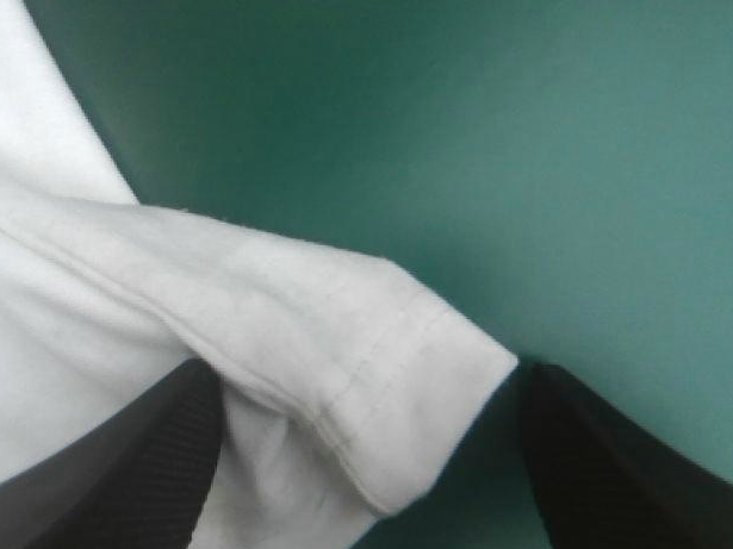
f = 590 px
What's the depth of point [333, 476] in this frame? Give it in m. Number only.

0.130

Tell me how far it is between point [460, 399] and point [279, 29]. Give it in m. Number only.

0.091

how far away is point [460, 399] from the camera in this shot
Give it in m. Number only.

0.124

If you stretched a string from point [442, 204] straight to point [311, 397], how long would it be? Give it in m. Number only.

0.049

What is the depth value of point [311, 397]? Give it in m. Number only.

0.120

Is point [191, 280] more than 0.2 m from where the picture was taken? Write 1 for yes and 0 for no.

0

Let me know the depth of point [442, 204]. Give it in m. Number only.

0.128

